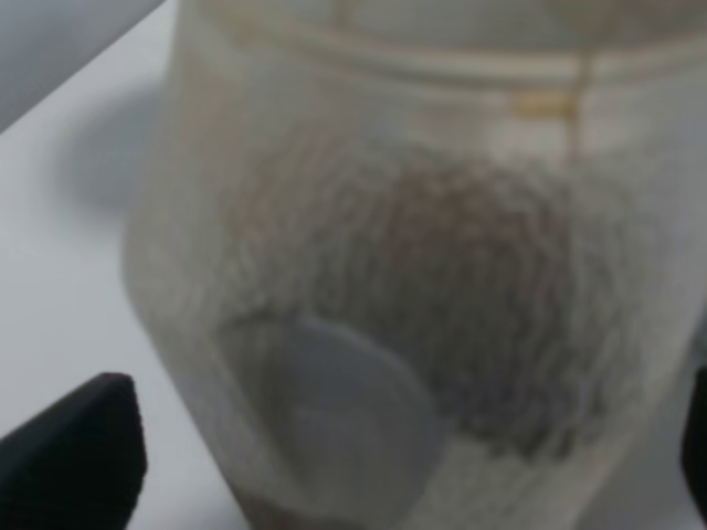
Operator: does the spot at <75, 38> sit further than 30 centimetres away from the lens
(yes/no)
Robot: no
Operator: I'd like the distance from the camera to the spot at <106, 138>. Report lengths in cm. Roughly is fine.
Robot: about 16 centimetres
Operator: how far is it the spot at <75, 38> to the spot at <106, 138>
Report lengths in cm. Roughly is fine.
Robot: about 4 centimetres
